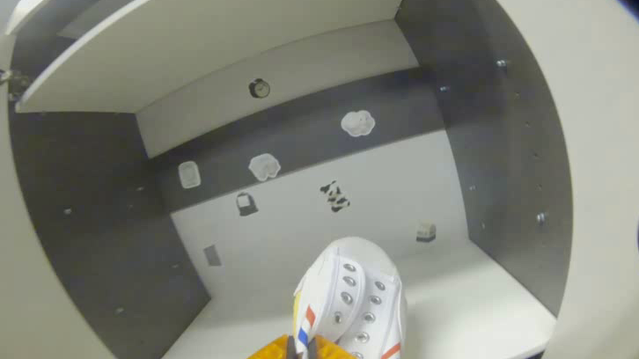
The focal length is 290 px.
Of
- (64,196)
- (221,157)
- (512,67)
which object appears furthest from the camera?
(221,157)

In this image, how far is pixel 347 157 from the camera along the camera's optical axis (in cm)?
41.9

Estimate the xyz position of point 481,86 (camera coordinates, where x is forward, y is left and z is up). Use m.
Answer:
(0.248, -0.168, 0.116)

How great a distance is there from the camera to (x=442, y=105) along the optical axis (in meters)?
0.375

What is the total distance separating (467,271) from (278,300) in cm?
29.9

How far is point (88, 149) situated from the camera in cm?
30.4

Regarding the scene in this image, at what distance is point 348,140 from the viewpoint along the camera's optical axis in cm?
41.5

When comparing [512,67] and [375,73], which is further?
[375,73]

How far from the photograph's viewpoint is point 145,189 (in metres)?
0.410

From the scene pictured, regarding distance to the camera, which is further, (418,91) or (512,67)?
(418,91)

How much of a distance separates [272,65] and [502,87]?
1.059ft

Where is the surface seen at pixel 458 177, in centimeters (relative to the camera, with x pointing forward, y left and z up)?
(41.1, -22.0, 1.0)

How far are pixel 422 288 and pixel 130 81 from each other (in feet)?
1.711

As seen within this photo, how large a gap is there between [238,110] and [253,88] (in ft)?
0.152

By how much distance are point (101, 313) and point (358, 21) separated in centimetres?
57.3

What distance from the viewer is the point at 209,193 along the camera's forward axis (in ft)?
1.448

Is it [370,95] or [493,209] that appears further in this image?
[370,95]

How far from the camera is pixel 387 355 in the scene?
0.434 feet

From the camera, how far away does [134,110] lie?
0.418 metres

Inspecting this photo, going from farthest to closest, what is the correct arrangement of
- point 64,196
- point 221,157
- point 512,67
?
point 221,157 > point 64,196 > point 512,67

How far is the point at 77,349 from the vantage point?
0.516 feet

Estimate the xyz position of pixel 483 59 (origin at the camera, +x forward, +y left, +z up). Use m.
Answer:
(0.216, -0.157, 0.136)

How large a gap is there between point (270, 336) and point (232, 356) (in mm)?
62
